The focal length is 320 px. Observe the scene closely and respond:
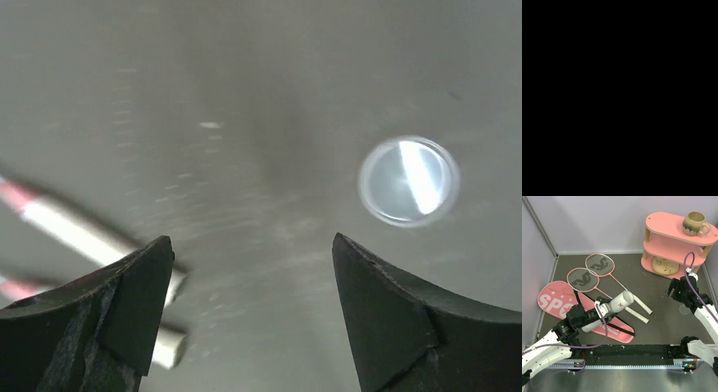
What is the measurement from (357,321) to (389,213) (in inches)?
6.05

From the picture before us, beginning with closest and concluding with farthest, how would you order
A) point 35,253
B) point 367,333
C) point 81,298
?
point 81,298 → point 367,333 → point 35,253

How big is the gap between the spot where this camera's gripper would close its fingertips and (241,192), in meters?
0.124

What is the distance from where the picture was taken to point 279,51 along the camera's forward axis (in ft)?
0.790

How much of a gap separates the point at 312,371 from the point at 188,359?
4.85 inches

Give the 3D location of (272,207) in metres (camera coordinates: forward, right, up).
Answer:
(0.267, 0.010, -0.007)

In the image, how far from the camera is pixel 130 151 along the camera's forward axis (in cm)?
28.5

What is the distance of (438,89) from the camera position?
223mm

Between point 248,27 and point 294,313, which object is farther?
point 294,313

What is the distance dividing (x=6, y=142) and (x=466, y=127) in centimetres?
40.6

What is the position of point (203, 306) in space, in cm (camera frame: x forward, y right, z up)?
(30.0, -5.3, -10.1)

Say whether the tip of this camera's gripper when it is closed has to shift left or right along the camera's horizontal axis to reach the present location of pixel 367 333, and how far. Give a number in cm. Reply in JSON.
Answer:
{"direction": "right", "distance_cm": 3.8}

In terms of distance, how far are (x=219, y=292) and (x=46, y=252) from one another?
19.1cm

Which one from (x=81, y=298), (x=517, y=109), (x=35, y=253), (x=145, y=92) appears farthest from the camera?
(x=35, y=253)

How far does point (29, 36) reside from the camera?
283 mm

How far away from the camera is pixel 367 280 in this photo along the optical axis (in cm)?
10.3

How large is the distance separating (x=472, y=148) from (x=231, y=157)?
180 mm

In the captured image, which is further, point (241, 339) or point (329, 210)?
point (241, 339)

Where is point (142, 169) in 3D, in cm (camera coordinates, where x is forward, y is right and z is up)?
(28.6, -10.6, 2.6)

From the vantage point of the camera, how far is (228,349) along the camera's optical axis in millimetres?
304

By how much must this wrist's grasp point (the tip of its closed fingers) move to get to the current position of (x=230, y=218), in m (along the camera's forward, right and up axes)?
(0.128, -0.022, 0.002)

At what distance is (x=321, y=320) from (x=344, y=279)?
0.547 feet

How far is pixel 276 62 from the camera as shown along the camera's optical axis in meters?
0.243

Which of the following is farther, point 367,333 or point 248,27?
point 248,27

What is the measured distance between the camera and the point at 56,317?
6.2 cm

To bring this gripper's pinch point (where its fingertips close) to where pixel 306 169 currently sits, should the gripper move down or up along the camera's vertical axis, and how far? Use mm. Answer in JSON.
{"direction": "up", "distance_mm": 43}

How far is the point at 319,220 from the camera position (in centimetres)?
26.1
